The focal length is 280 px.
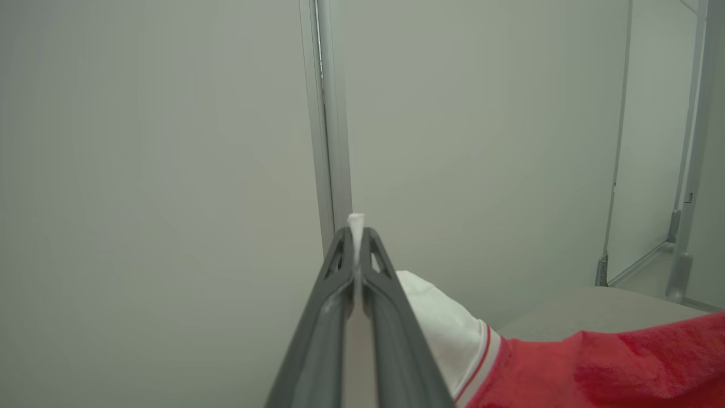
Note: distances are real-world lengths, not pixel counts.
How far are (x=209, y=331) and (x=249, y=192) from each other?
0.249 meters

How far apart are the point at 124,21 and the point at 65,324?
0.427m

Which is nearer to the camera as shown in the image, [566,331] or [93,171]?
[93,171]

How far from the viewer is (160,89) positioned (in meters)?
0.379

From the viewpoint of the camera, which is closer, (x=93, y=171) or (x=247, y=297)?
(x=93, y=171)

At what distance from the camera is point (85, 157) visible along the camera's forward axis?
0.353 m

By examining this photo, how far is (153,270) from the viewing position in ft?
1.348

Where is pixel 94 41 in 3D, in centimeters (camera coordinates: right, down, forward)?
(-34.8, -22.7, 33.6)

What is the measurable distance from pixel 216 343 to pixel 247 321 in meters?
0.061

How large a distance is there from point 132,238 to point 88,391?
246mm

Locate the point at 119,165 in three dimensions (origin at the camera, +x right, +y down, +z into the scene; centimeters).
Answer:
(-33.8, -7.0, 37.2)

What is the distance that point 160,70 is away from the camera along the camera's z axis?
0.374 metres

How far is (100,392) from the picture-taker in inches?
15.53

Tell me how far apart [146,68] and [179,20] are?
0.263 ft

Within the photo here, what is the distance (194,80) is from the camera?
15.39 inches

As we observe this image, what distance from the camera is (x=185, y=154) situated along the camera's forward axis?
0.409 meters

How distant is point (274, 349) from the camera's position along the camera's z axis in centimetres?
52.8

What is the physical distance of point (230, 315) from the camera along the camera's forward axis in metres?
0.477

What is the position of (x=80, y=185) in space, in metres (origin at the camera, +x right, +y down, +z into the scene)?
(-0.379, -0.041, 0.354)

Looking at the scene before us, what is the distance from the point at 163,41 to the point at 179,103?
82 millimetres

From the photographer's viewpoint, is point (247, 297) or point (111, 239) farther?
point (247, 297)
